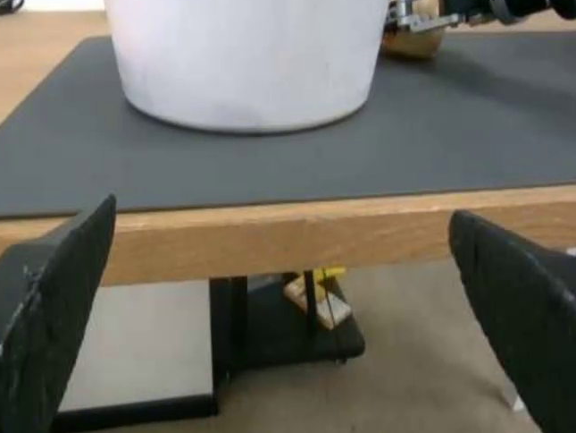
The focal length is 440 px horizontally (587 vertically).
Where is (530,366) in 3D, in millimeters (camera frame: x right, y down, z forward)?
(53, 25, 99)

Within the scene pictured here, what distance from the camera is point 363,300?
151.5cm

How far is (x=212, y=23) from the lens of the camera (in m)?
0.24

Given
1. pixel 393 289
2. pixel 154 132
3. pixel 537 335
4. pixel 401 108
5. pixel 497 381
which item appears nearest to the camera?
pixel 537 335

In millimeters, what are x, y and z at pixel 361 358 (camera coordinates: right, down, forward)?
(216, 315, 1308)

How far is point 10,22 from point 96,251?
0.67m

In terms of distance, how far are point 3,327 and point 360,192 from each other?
0.18m

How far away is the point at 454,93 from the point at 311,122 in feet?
0.50

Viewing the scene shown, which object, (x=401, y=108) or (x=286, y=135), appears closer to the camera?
(x=286, y=135)

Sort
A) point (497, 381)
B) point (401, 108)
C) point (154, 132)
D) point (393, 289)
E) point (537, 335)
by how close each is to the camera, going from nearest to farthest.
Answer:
1. point (537, 335)
2. point (154, 132)
3. point (401, 108)
4. point (497, 381)
5. point (393, 289)

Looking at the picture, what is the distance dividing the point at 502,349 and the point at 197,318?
967 millimetres

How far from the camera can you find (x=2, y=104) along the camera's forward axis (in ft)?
1.06

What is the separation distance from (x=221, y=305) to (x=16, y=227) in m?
1.09

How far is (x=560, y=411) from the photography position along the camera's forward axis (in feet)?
0.30

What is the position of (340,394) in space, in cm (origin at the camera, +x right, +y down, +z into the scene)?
(14.3, 36.5, 120.3)

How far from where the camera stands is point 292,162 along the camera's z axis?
25.7 centimetres

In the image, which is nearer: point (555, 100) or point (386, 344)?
point (555, 100)

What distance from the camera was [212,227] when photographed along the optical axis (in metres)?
0.21

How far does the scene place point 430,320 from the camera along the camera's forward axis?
4.797ft

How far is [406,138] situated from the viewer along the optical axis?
29.5 cm

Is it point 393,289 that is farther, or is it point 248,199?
point 393,289

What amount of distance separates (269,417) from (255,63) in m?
0.98

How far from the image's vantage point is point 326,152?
0.27 meters
